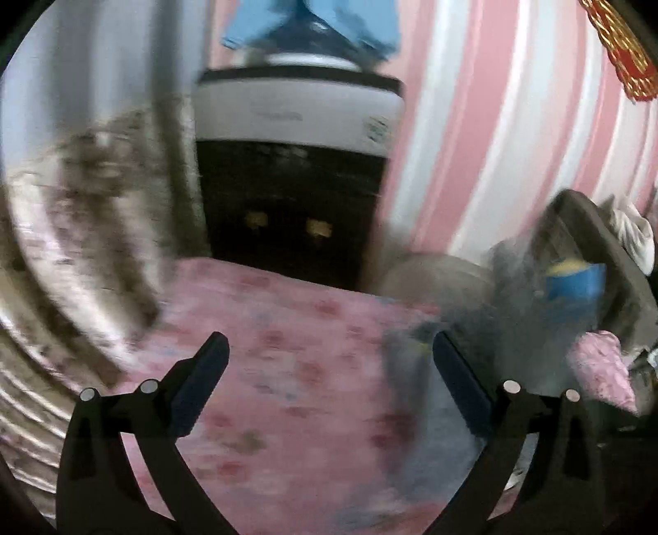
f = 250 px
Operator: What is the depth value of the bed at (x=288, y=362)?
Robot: I'd estimate 277 mm.
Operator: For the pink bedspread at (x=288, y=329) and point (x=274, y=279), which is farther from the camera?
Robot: Point (x=274, y=279), it's more distant.
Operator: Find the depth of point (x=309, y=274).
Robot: Approximately 600 mm.
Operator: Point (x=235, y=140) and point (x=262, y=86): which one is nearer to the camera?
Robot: Point (x=262, y=86), by the look of it.
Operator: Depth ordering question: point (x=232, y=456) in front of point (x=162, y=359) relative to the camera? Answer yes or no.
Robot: yes
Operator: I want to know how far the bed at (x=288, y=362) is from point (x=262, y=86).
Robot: Close to 391 mm.
